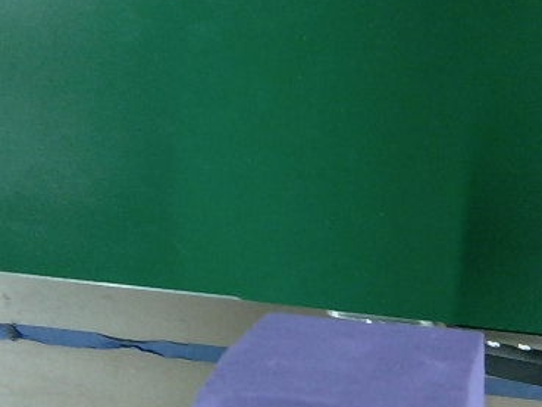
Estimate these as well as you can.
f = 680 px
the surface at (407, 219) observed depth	29.7cm
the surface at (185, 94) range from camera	30.0cm
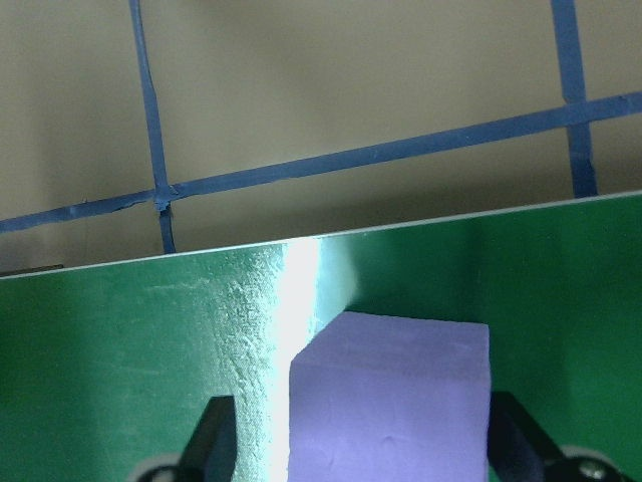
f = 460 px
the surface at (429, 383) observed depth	13.3cm
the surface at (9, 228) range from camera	35.5cm
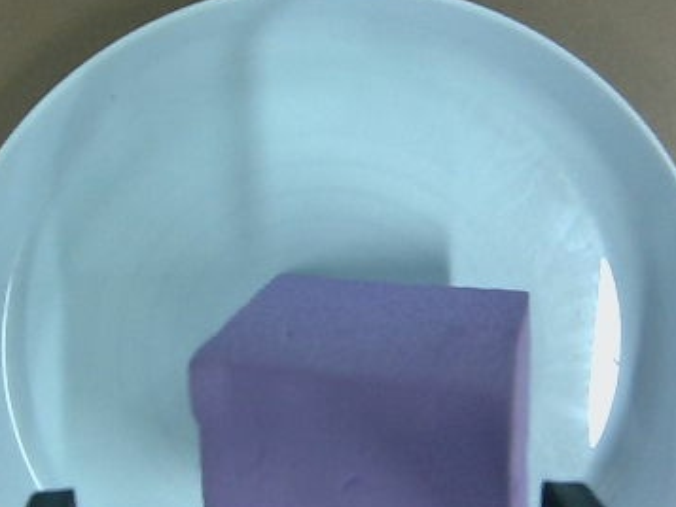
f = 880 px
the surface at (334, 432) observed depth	16.0cm
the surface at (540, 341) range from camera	22.7cm
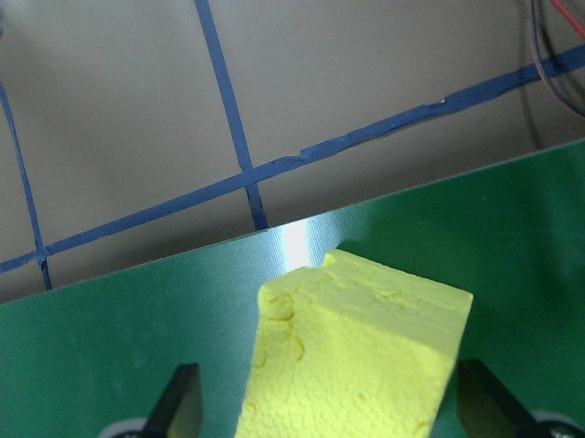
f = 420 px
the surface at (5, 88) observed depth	40.4cm
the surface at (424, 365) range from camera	12.3cm
